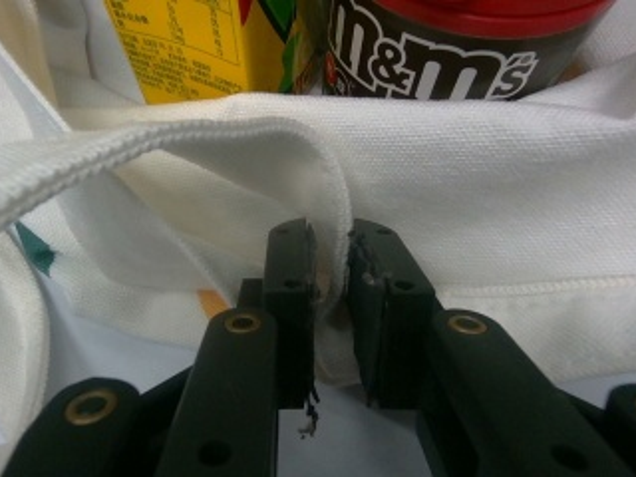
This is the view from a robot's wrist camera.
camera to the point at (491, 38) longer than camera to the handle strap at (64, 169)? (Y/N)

Y

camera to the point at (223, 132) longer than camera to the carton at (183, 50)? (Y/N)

N

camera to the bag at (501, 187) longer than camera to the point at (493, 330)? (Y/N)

Y

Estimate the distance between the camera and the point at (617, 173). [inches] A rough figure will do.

around 4 inches

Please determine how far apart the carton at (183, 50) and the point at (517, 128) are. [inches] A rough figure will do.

around 3 inches

